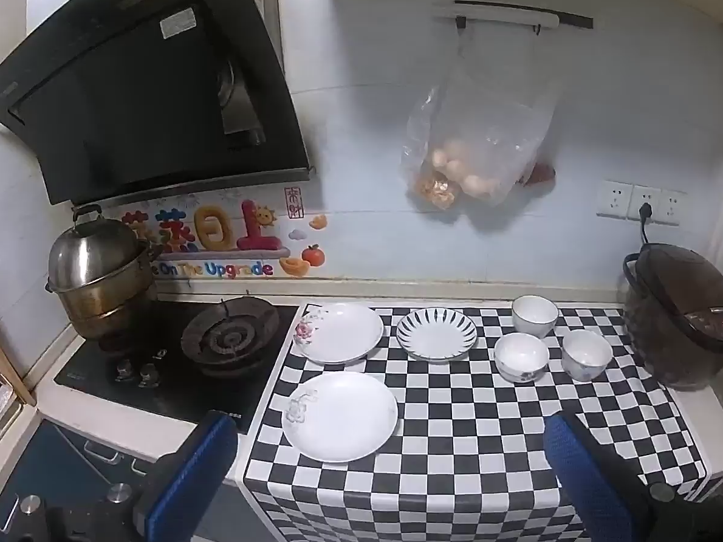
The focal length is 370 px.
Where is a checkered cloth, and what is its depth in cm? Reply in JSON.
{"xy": [463, 490], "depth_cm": 53.9}
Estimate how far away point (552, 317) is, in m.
0.789
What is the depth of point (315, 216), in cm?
89.3
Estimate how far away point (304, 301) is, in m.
0.982
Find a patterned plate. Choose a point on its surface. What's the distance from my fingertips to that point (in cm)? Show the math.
Where the fingertips would meet: pixel (387, 399), depth ≈ 13.1 cm
Patterned plate: pixel (429, 333), depth ≈ 86.6 cm
Ahead = object depth - fingertip depth = 86.6 - 13.1 = 73.5 cm
Right of the fingertips ≈ 9.6 cm
Down from the fingertips ≈ 3.7 cm
Total distance = sqrt(ahead^2 + right^2 + down^2) = sqrt(73.5^2 + 9.6^2 + 3.7^2) = 74.2 cm
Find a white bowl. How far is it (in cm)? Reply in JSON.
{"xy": [587, 352], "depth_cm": 71.2}
